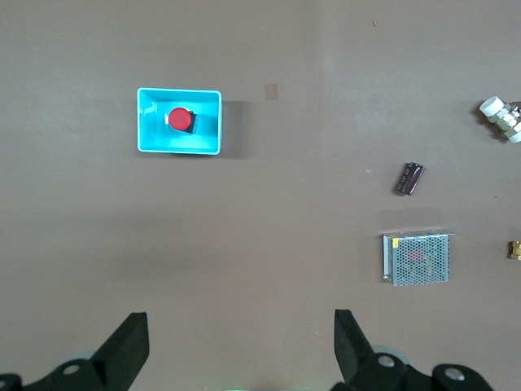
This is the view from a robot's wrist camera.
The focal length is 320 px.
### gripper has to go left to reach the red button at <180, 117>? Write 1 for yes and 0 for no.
1

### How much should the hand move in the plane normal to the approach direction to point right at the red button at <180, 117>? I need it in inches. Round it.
Move the gripper 5 inches left and 7 inches up.

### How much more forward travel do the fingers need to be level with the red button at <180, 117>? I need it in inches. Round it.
15 inches more.

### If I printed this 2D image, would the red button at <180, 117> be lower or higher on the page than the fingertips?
In the 2D image, the red button at <180, 117> appears higher than the fingertips.

